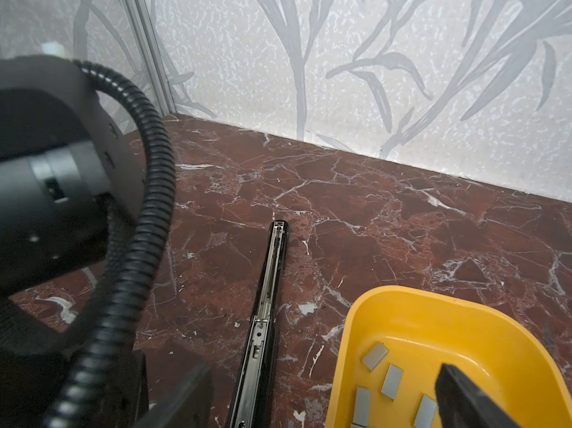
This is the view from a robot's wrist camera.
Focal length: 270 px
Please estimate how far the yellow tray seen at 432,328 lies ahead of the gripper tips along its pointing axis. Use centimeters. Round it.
13 centimeters more.

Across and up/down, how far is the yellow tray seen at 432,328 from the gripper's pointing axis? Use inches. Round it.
Aligning the claw with the yellow tray seen at 432,328 in the end effector's frame takes 4 inches to the right and 5 inches down.

